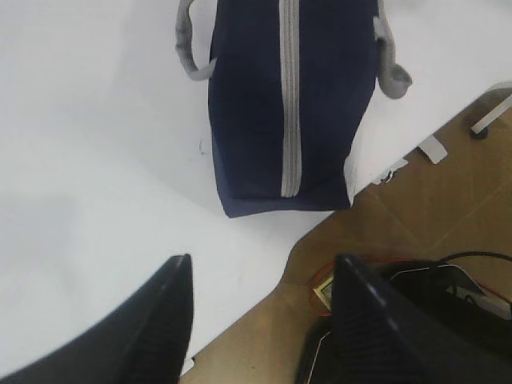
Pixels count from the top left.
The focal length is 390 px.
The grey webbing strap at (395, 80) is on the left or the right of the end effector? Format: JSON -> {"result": "right"}
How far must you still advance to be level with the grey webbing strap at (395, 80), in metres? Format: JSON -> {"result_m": 0.251}
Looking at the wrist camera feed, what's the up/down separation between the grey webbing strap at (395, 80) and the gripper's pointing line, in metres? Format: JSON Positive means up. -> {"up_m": 0.029}
